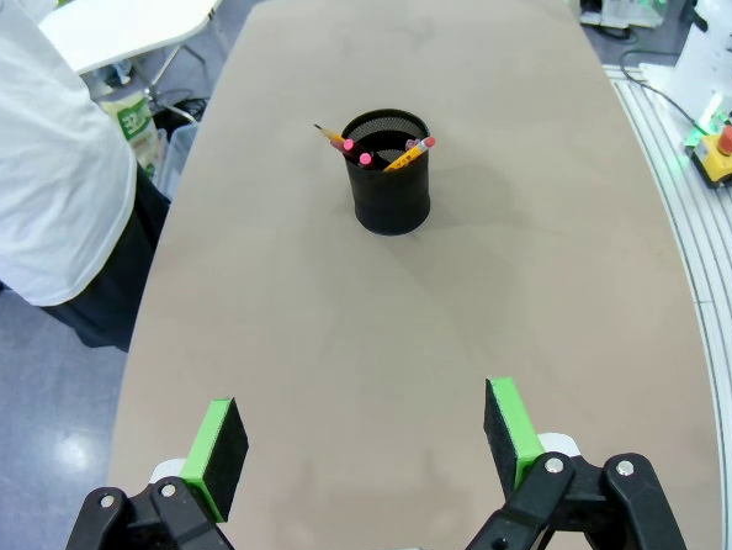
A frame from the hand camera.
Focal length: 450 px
Out of the spot at (x=226, y=281) and the spot at (x=338, y=93), the one further from the camera is the spot at (x=338, y=93).
In this photo, of the spot at (x=231, y=12) and the spot at (x=63, y=165), the one closer to the camera is the spot at (x=63, y=165).
Along the camera's viewing axis, the spot at (x=727, y=151) is 54.0 centimeters out.
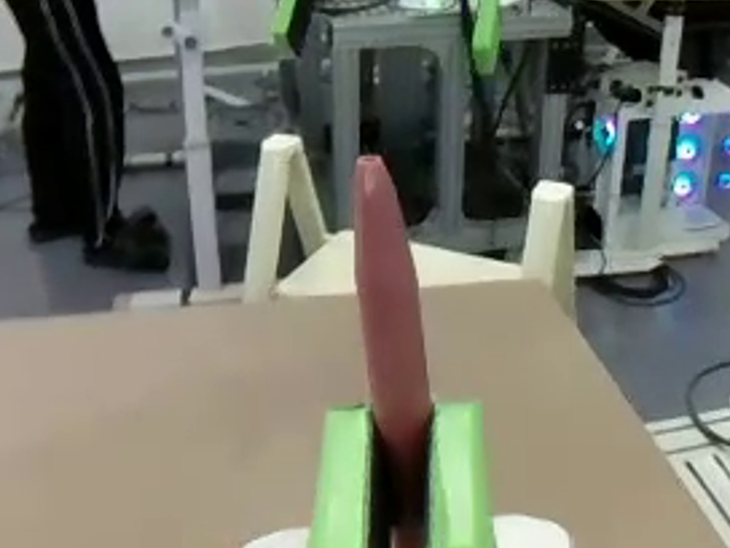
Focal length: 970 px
Out of the reddish-brown pen seen at (x=385, y=323) and the spot at (x=680, y=208), the one further from the camera is the spot at (x=680, y=208).
In this photo, of the spot at (x=36, y=256) and the spot at (x=640, y=380), the one closer to the camera is the spot at (x=640, y=380).
Along the camera's viewing axis, the spot at (x=519, y=353) is 76.2 centimeters out.
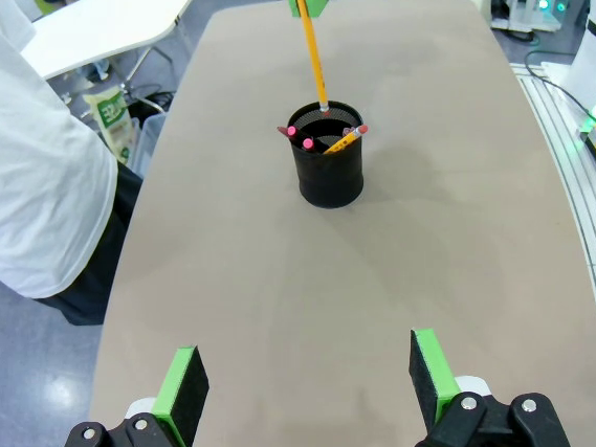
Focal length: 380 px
Out of the pen holder seen at (x=329, y=156) and the spot at (x=370, y=67), the one further from the camera is the spot at (x=370, y=67).
In this photo, of the spot at (x=163, y=165) and the spot at (x=108, y=367), the one closer to the camera is the spot at (x=108, y=367).
Along the camera's viewing axis, the spot at (x=109, y=104) is 159.7 centimeters out.
